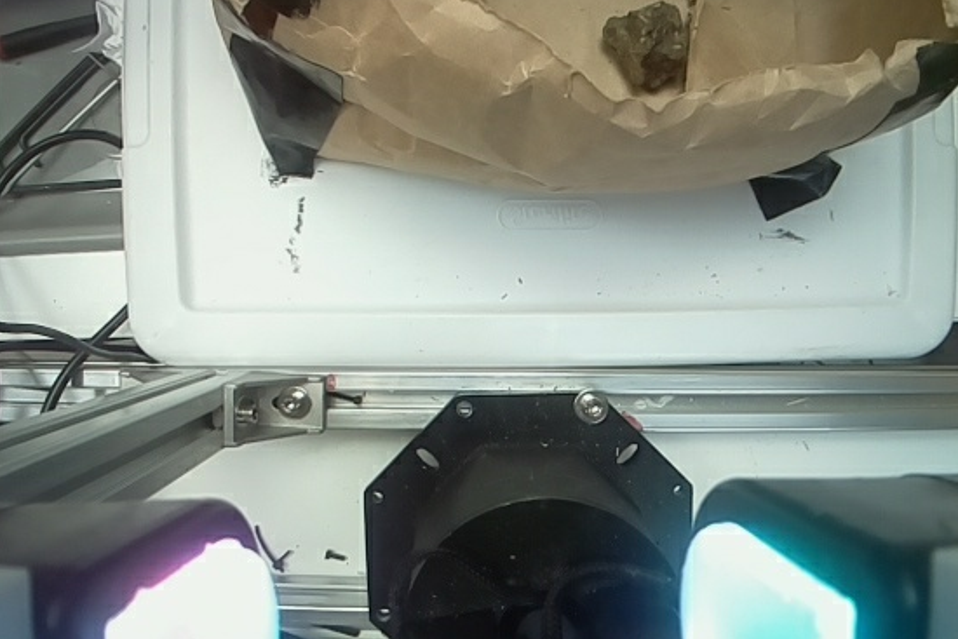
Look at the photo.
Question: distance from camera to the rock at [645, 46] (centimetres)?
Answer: 25.8 centimetres, roughly.

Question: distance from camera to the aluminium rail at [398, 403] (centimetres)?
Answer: 28.0 centimetres, roughly.

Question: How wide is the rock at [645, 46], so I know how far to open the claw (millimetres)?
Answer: Just about 35 millimetres.

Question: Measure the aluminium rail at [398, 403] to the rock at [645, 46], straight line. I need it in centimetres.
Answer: About 20.3 centimetres.

